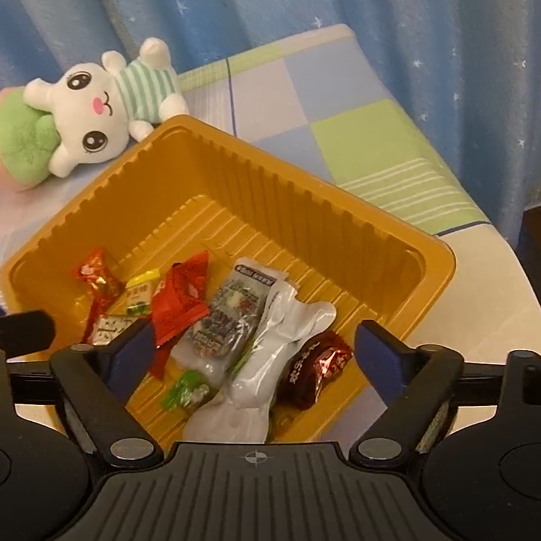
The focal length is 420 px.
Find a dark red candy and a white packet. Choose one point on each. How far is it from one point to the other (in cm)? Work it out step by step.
Dark red candy: at (316, 369), depth ≈ 22.4 cm
White packet: at (279, 344), depth ≈ 23.7 cm
Difference across the image ≈ 2.3 cm
Depth difference = 23.7 - 22.4 = 1.3 cm
Distance = √(difference across the image² + depth difference²) = √(2.3² + 1.3²) = 2.6 cm
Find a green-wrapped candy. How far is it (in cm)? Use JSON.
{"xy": [189, 392], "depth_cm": 22.8}
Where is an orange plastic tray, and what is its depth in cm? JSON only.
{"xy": [313, 197], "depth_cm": 24.9}
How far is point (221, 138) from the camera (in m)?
0.315
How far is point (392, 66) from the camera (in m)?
0.726
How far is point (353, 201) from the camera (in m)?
0.231
